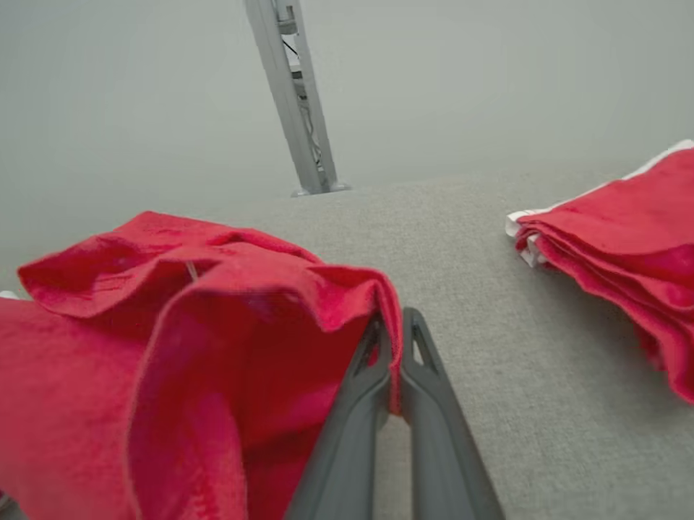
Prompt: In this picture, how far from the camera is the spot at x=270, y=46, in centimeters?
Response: 55.4 centimeters

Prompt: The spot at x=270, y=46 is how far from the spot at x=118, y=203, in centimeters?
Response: 39.6 centimeters

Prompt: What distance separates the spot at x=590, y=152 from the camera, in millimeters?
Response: 614 millimeters

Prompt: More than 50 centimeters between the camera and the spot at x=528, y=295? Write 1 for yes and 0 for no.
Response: 0

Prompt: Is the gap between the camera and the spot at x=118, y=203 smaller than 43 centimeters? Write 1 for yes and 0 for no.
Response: 0

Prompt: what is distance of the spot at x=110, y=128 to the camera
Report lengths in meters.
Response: 0.623 meters

